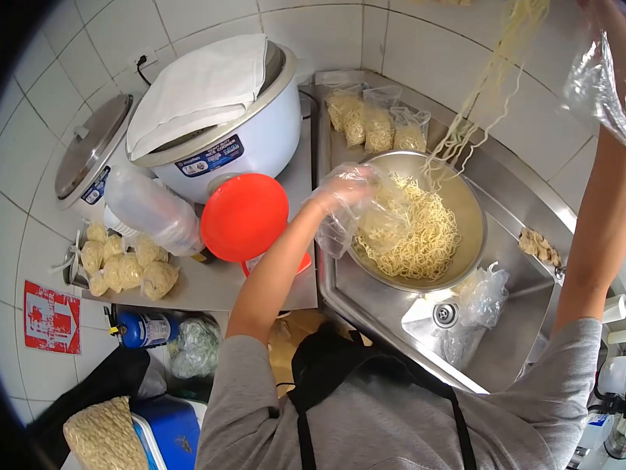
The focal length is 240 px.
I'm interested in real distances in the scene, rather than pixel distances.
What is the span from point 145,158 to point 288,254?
345 mm

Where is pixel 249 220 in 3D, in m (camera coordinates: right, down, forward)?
(-0.104, -0.024, 0.384)

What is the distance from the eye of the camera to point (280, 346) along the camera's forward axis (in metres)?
1.28

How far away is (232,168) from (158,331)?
0.89 m

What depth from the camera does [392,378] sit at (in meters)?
0.27

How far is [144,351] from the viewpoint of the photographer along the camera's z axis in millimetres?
812

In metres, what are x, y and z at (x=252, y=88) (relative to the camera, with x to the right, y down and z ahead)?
(-0.111, -0.250, 0.349)

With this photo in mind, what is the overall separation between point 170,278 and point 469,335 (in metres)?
1.05

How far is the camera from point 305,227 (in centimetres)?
32.9

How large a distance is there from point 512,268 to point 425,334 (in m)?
0.43

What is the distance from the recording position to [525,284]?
0.62m

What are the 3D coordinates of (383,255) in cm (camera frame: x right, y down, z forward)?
(16.7, 4.9, 55.3)

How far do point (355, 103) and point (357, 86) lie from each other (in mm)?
64

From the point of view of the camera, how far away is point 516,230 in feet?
1.82

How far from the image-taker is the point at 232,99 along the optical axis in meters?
0.34

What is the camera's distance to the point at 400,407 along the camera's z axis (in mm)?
206

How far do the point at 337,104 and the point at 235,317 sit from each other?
688 mm

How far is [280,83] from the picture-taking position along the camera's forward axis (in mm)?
387
